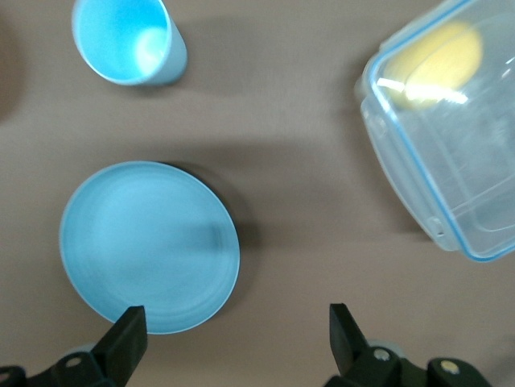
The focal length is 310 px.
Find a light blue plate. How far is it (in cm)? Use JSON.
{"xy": [149, 238], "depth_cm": 35.6}
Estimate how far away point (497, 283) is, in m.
0.347
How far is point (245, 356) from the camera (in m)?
0.384
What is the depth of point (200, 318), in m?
0.360
